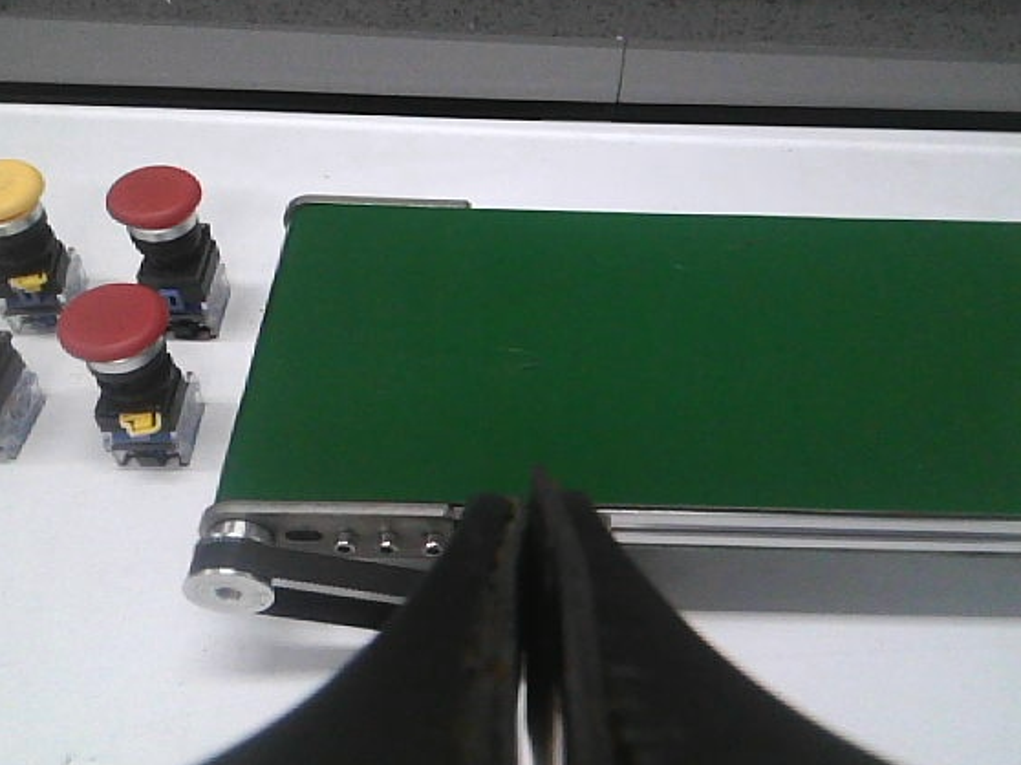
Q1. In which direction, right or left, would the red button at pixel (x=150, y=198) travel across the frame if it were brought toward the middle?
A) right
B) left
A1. A)

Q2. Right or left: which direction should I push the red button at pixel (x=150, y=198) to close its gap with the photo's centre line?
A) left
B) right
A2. B)

